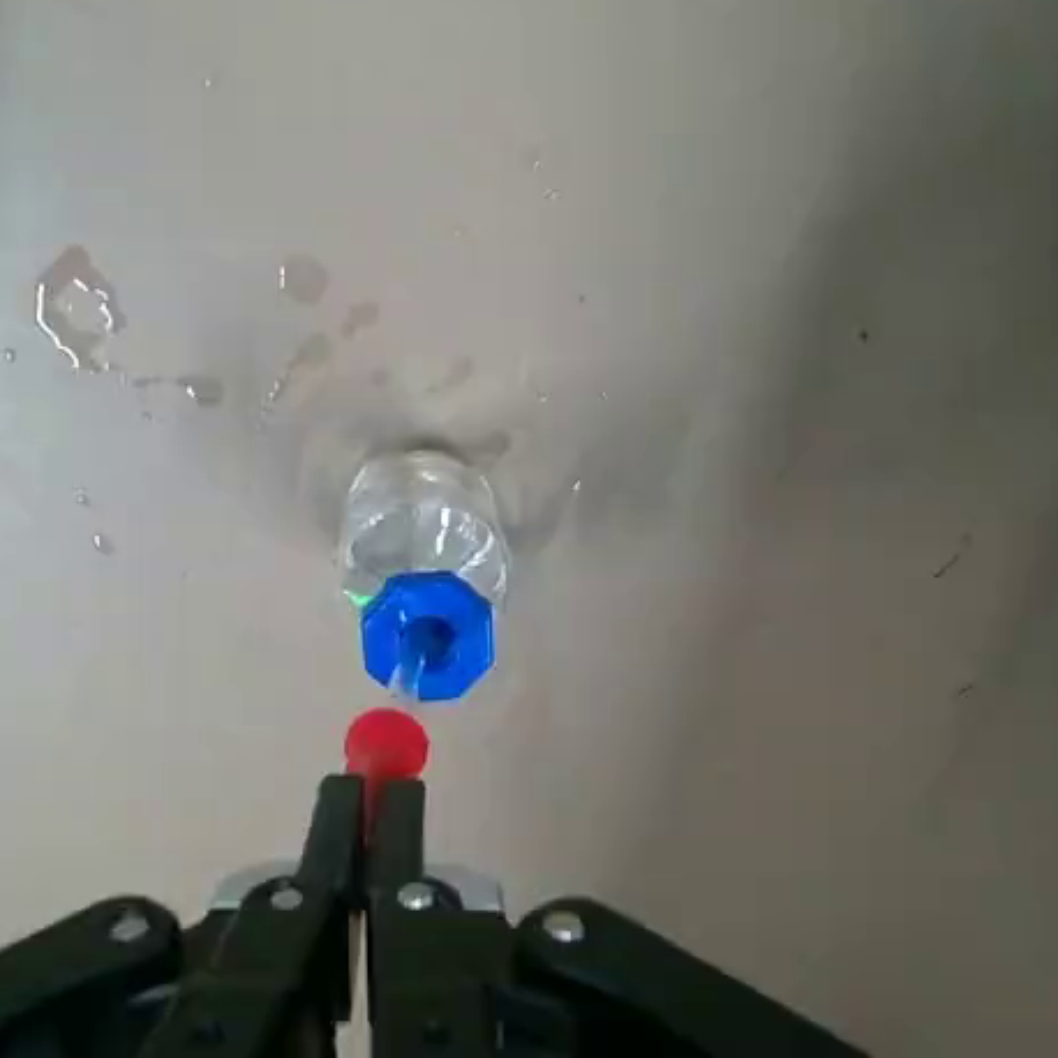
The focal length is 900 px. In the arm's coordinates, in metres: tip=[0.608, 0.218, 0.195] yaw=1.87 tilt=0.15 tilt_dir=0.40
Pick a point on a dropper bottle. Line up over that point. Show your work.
Dropper bottle: pixel (423, 555)
Spot straight below the gripper: (389, 631)
Error right in the image: about 0.010 m
Error up in the image: about 0.008 m
Image right, in the arm's axes = (cos(yaw), sin(yaw)) = (cos(1.87), sin(1.87)) = (-0.295, 0.956)
Image up, in the arm's axes = (-sin(yaw), cos(yaw)) = (-0.956, -0.295)
Move = error right * image right + error up * image up = 0.010 * (-0.295, 0.956) + 0.008 * (-0.956, -0.295) = (-0.011, 0.007) m
New position = tip + move = (0.608, 0.218) + (-0.011, 0.007) = (0.597, 0.225) m
Distance to move = sqrt((-0.011)^2 + 0.007^2) = 0.013 m
Lined up already (within 0.02 m)? 0.013 < 0.02, so yes
